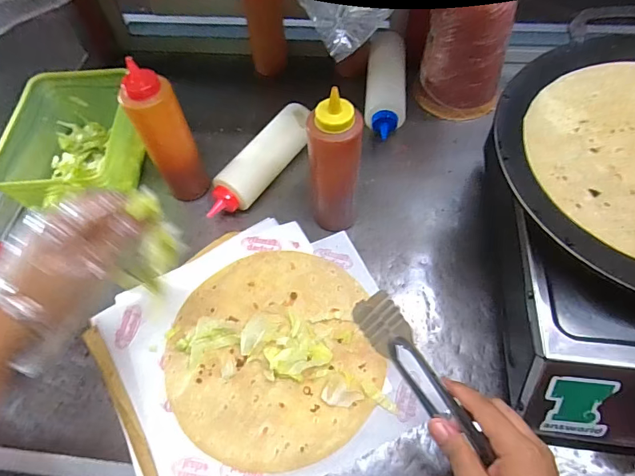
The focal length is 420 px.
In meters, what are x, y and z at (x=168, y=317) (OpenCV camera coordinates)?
(-0.180, 0.096, 0.505)

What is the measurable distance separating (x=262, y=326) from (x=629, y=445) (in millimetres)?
375

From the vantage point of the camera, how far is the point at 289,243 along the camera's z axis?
0.554 m

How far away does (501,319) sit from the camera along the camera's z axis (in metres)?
0.466

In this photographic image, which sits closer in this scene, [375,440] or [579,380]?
[579,380]

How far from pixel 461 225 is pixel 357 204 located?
0.473 ft

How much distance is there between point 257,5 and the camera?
0.659 metres

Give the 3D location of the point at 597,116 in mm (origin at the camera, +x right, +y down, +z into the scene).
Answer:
(299, -130, 445)

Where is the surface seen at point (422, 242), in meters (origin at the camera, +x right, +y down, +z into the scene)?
(0.139, 0.006, 0.555)

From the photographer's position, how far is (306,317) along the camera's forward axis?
494 millimetres

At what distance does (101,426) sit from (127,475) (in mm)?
60

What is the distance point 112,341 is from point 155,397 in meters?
0.091

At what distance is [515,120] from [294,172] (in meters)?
0.303

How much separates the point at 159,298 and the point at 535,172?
44.5cm

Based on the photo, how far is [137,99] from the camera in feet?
1.531

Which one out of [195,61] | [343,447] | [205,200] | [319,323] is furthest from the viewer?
[195,61]

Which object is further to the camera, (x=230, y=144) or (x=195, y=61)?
(x=195, y=61)

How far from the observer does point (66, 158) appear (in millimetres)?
602

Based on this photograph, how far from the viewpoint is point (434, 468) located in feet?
1.369

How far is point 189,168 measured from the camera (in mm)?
569

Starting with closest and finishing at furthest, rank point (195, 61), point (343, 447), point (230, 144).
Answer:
point (343, 447) < point (230, 144) < point (195, 61)

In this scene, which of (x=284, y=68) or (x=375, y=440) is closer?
(x=375, y=440)

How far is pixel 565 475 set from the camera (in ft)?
1.356
